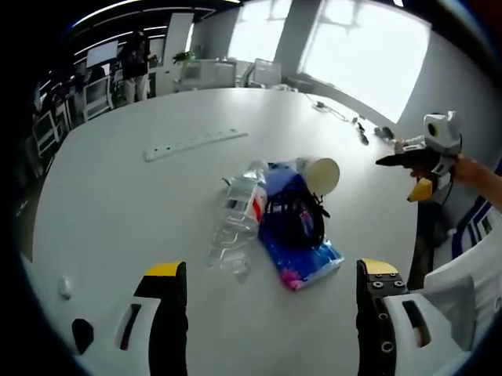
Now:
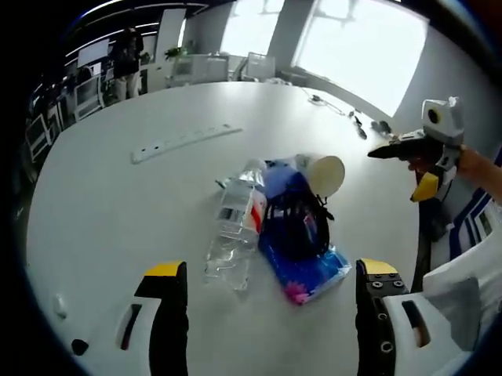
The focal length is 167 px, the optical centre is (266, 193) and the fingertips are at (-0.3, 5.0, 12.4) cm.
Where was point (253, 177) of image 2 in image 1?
[256, 175]
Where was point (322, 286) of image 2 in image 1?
[315, 274]
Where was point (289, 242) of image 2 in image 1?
[285, 233]
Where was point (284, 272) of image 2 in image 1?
[280, 260]
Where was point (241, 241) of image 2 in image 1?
[244, 227]
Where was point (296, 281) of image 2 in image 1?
[291, 268]
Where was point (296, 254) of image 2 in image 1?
[292, 245]
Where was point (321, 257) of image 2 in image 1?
[316, 249]
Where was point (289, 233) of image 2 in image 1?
[286, 226]
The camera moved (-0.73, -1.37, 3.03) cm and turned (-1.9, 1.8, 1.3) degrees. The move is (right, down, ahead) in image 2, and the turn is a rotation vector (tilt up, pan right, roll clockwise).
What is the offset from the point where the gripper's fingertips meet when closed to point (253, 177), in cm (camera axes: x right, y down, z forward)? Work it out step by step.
In image 1: (256, 175)
Lens distortion: small
Without the rotation = (256, 175) rotated by (1.9, -1.8, -1.3) degrees = (250, 170)
Shift in y = 170 - 177 = -7 px, too small to triangulate
Depth: about 20.9 cm
Right of the camera = (x - centre x) * depth / focal length = (253 - 266) * 20.9 / 167 = -1.6 cm
Down from the camera = (y - centre y) * depth / focal length = (177 - 193) * 20.9 / 167 = -2.0 cm
From the fingertips = (right, down, depth) - fingertips = (-1.6, -2.0, 20.9) - (-0.3, 5.0, 12.4) = (-1.3, -7.0, 8.5) cm
Between the fingers? no
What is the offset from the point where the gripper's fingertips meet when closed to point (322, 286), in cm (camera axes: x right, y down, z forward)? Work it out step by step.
In image 1: (315, 274)
Lens distortion: too large to triangulate
Depth: about 17.4 cm
Right of the camera: about 6.9 cm
Down from the camera: about 11.4 cm
From the fingertips = (right, down, depth) - fingertips = (6.9, 11.4, 17.4) - (-0.3, 5.0, 12.4) = (7.2, 6.4, 5.0) cm
Between the fingers? no
